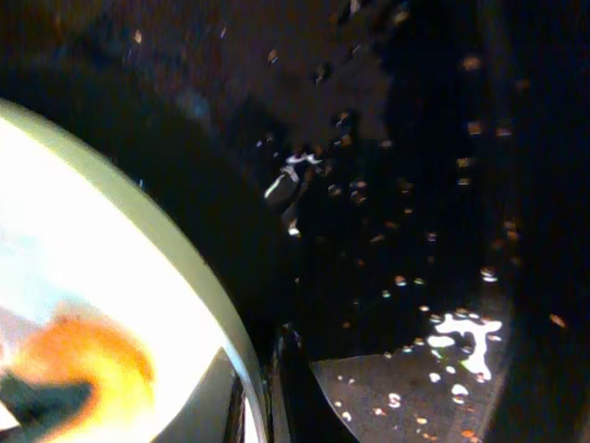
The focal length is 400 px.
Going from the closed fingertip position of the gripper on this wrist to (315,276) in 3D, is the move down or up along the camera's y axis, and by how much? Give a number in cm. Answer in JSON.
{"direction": "up", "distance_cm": 2.3}

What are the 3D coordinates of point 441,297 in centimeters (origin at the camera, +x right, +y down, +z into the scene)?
(2.8, 1.5, 8.0)

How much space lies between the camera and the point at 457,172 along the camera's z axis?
7.0 centimetres

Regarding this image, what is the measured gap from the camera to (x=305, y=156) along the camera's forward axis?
76 millimetres

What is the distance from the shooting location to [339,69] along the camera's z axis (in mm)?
68

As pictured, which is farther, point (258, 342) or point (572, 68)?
point (258, 342)

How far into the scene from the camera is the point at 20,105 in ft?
0.304

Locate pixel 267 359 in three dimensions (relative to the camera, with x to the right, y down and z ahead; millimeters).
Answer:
(-7, 34, 99)

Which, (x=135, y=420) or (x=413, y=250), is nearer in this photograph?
(x=413, y=250)

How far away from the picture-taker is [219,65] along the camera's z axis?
73 mm

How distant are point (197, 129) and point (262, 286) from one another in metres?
0.037

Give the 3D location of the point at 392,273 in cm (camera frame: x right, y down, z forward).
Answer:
(1.9, 1.0, 8.1)

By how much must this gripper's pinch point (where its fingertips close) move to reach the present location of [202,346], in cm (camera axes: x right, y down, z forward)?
(-1.5, -0.2, 0.9)

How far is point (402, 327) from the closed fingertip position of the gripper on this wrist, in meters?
0.035

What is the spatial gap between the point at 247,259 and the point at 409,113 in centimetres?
4.5

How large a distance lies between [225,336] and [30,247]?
0.219 ft

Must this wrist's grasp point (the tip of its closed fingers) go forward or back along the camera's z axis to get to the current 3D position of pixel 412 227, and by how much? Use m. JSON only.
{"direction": "back", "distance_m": 0.018}

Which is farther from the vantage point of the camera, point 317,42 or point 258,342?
point 258,342

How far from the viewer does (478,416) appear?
3.51 inches

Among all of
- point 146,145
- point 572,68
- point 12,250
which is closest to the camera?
point 572,68

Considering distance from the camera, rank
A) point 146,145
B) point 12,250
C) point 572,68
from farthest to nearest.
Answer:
point 12,250 > point 146,145 > point 572,68

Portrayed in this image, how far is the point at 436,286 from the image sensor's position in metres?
0.079

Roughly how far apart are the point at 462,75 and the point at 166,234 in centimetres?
6.7

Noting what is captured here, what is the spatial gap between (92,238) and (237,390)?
58 mm

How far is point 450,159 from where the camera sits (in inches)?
2.74

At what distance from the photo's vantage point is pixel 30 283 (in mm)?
114
